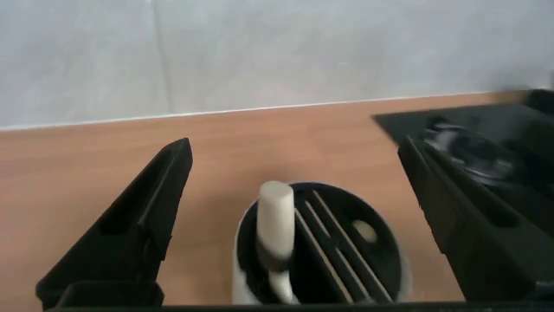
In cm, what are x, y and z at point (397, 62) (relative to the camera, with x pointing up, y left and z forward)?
(27.3, -34.2, 79.2)

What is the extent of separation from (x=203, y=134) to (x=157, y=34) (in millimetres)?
217

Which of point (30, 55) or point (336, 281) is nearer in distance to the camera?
point (336, 281)

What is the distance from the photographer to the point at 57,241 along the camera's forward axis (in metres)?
0.404

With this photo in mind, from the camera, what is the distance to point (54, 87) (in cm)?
54.9

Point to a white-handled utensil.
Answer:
[275,227]

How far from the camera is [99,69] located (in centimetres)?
55.4

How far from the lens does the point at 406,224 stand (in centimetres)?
52.2

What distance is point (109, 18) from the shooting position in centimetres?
49.8

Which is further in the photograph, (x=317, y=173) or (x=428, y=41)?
(x=428, y=41)

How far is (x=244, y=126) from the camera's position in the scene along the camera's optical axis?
666mm

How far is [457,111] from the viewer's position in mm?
876

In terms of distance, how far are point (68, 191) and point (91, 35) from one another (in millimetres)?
283

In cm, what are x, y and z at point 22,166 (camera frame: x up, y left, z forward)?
(-1.3, 45.0, 49.2)

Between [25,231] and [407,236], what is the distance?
2.007 ft

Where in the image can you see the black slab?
(485, 129)

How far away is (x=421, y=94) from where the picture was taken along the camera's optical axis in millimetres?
924

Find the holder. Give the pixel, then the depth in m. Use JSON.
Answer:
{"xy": [346, 260], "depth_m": 0.231}

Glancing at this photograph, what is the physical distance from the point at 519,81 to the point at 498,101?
18.2cm
